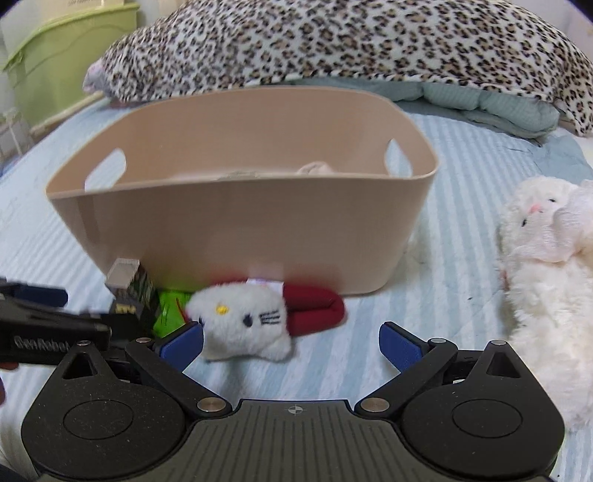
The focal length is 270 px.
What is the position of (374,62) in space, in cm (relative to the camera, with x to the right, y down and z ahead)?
(16.6, -41.3, 45.3)

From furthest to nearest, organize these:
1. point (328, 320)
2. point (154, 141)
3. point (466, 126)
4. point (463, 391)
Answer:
point (466, 126) → point (154, 141) → point (328, 320) → point (463, 391)

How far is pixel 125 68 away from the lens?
0.563 metres

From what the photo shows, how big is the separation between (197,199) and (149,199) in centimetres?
2.9

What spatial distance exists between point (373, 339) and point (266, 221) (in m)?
0.113

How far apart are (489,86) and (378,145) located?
41.9 centimetres

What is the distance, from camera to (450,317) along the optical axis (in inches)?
7.64

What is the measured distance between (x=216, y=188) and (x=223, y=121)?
0.688 ft

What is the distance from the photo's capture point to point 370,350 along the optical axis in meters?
0.183

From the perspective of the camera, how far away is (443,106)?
1.773ft

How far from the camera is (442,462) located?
36 mm

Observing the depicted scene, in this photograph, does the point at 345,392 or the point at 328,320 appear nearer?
the point at 345,392

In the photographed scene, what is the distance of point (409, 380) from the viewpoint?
0.067m

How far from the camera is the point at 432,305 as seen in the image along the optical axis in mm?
204

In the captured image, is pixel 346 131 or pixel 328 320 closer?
pixel 328 320

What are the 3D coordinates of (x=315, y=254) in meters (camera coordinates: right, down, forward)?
(0.012, -0.004, 0.172)

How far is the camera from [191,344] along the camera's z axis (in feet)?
0.377

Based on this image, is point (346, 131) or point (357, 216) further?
point (346, 131)

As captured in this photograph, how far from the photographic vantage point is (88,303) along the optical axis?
0.215 metres

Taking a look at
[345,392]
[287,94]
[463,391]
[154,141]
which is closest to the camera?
[463,391]

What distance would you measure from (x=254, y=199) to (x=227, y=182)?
1.7cm

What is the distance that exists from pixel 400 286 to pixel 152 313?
20.2cm

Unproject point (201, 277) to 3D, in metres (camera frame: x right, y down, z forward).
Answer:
(-0.067, 0.012, 0.193)
